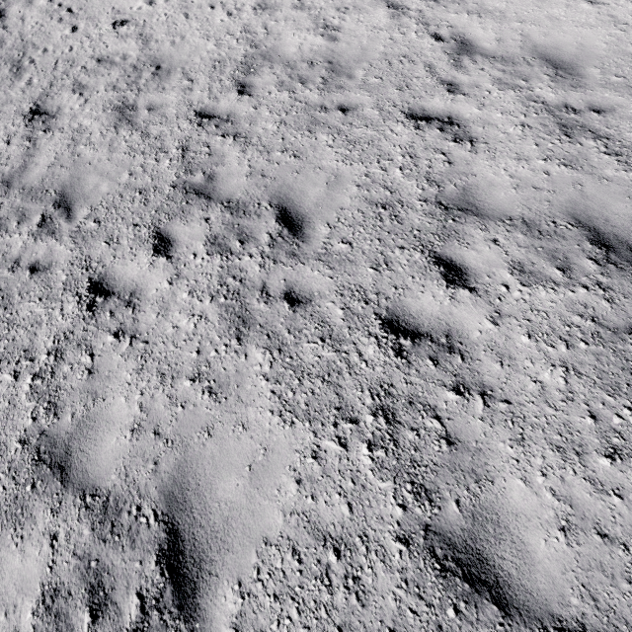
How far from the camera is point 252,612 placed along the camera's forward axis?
2572 millimetres

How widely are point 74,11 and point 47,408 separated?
1180 centimetres

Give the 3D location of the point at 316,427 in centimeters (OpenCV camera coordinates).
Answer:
(1, 113, 322)

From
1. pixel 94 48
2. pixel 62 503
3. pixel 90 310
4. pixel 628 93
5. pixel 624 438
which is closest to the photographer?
pixel 624 438

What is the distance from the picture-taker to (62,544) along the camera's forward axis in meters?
2.98

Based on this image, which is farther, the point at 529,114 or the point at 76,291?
the point at 529,114

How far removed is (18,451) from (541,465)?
533cm

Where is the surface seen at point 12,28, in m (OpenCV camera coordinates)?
(-8.70, -8.25, 9.05)

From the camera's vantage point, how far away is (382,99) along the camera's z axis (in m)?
5.89

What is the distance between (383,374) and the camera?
3.41 m

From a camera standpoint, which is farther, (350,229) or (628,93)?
(628,93)

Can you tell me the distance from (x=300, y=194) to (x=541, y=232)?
3.39 metres

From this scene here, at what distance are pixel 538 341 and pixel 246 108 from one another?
6471mm

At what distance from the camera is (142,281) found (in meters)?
4.44

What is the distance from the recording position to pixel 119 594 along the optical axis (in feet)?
8.98

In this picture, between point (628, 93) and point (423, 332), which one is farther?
point (628, 93)

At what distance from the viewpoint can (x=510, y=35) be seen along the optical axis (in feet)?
20.9

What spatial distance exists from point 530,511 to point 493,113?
231 inches

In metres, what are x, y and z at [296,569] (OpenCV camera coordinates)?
(-0.16, 2.14, 2.67)

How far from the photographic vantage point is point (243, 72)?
22.7 feet

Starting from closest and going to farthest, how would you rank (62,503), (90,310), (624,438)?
(624,438) → (62,503) → (90,310)

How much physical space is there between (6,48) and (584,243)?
14.2 m

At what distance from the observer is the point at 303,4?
7.80 m
